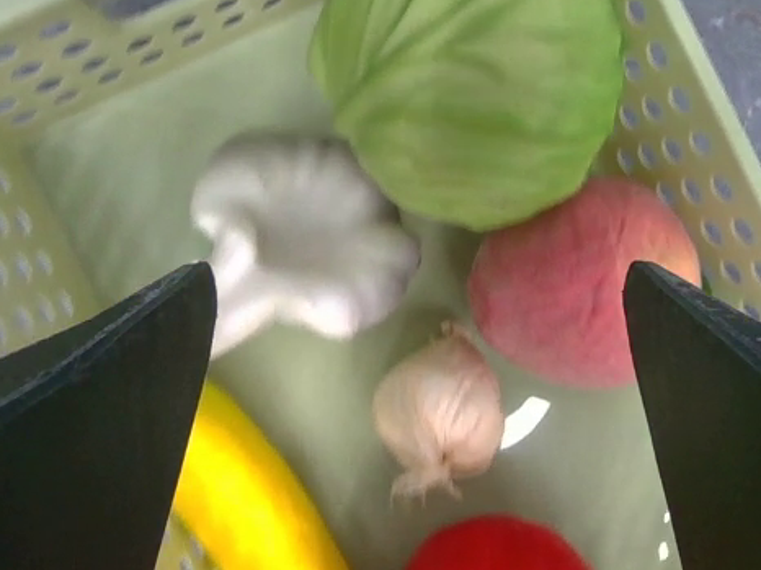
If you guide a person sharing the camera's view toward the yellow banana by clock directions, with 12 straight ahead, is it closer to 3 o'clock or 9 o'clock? 9 o'clock
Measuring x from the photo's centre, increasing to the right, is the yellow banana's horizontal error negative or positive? negative
